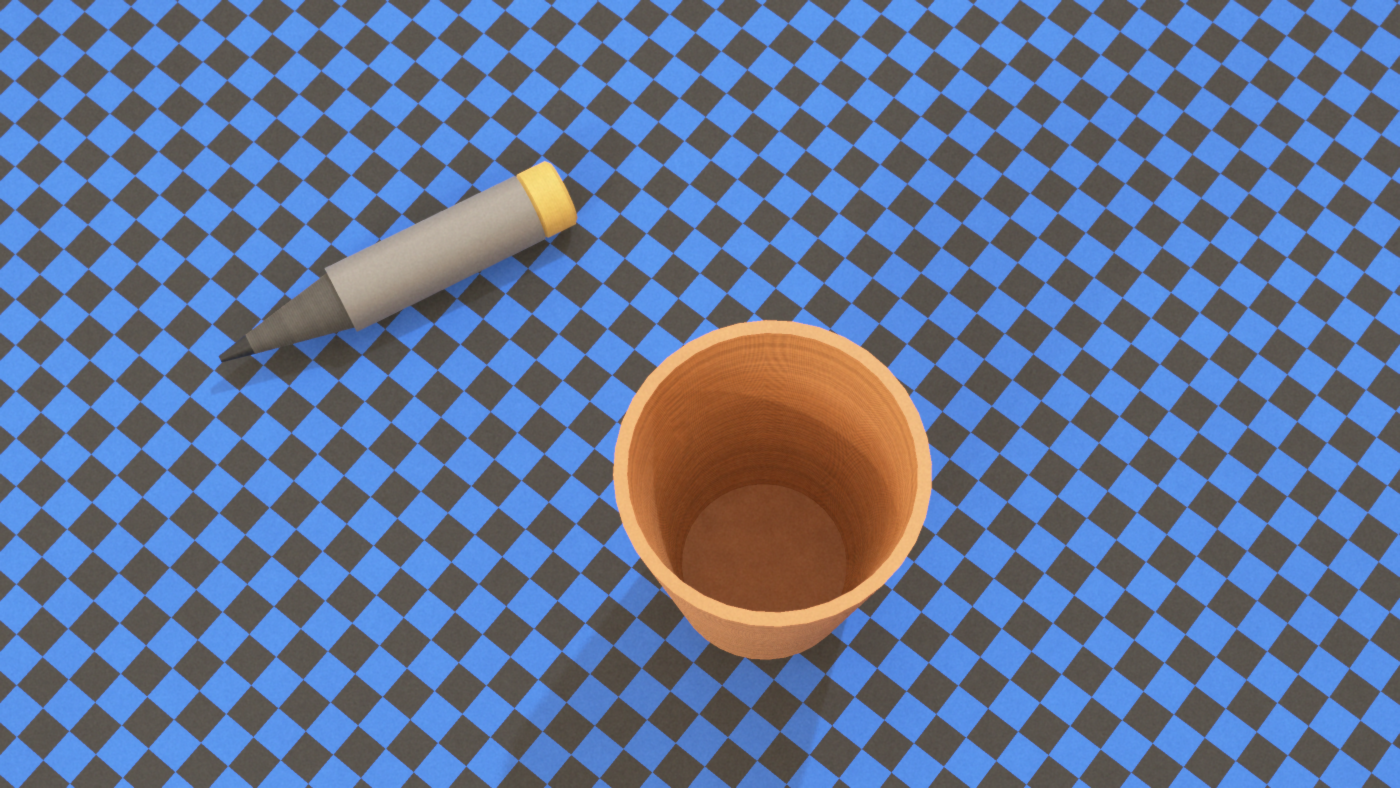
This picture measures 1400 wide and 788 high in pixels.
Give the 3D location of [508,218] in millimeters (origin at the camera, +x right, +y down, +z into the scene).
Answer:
(-50, -46, 535)

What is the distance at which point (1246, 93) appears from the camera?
0.564m

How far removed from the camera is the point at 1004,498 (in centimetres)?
52.8

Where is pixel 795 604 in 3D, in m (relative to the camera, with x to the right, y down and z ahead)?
(0.024, 0.053, 0.516)

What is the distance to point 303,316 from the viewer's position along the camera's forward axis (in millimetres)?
530

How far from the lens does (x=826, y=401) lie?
472 mm

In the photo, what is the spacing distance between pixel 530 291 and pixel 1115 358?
15.7cm

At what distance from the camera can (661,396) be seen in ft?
1.475

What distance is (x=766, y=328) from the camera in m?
0.448

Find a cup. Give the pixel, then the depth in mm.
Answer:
(771, 482), 524 mm

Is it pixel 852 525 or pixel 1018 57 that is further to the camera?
pixel 1018 57

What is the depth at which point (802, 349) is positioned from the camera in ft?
1.486

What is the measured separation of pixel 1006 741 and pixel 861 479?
0.079m

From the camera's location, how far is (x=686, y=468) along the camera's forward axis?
493mm

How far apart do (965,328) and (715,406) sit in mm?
97

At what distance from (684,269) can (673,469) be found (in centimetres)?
8.3

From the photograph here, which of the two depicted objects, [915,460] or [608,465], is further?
[608,465]

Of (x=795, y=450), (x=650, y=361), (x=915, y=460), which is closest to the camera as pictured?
(x=915, y=460)
